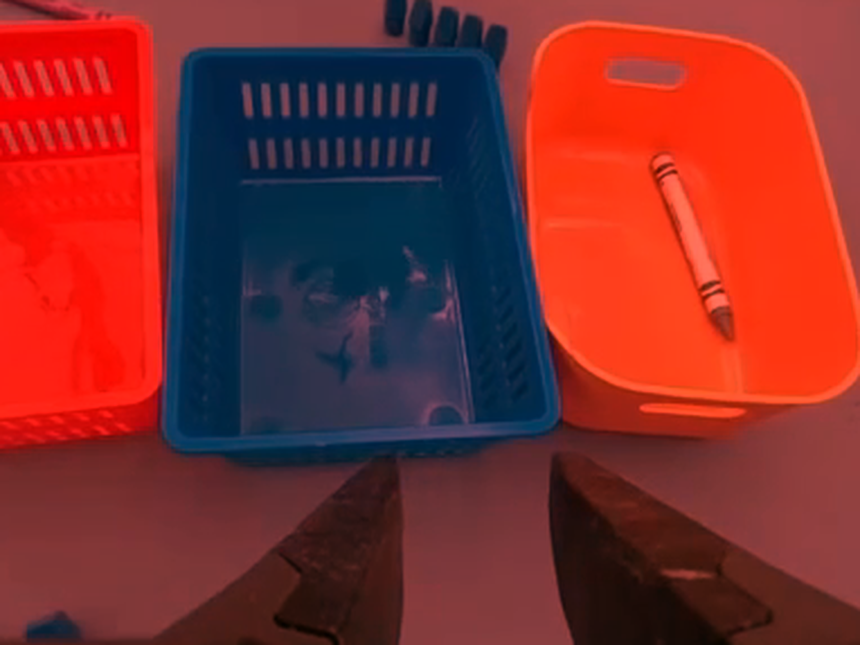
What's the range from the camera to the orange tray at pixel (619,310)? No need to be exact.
Close to 12 inches.
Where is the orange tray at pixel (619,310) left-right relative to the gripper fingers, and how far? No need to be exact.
Approximately 3 inches to the right.
